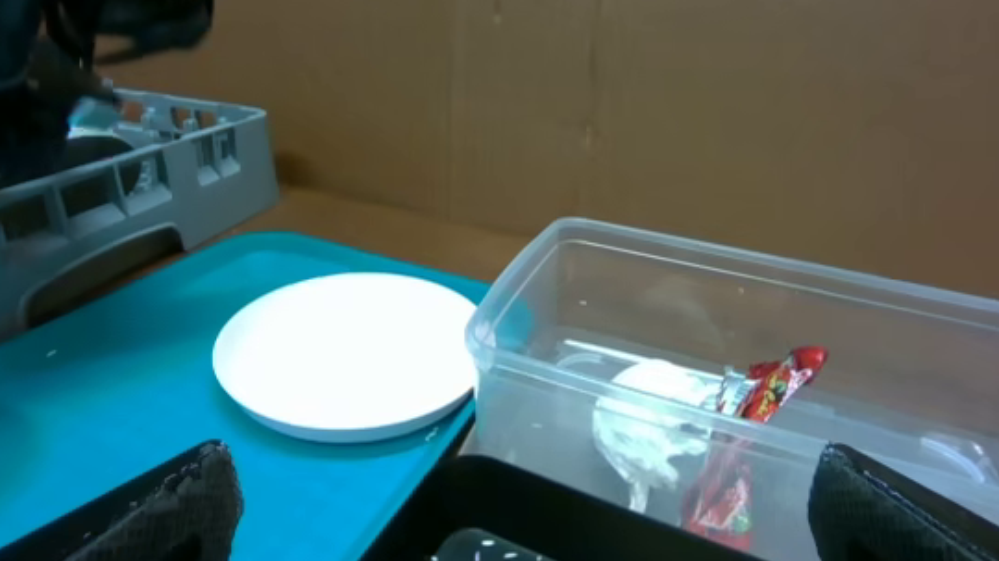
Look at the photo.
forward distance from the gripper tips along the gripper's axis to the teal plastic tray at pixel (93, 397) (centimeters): 23
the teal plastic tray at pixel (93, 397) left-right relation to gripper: left
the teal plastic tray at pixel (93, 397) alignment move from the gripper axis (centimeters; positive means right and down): (-27, 16)
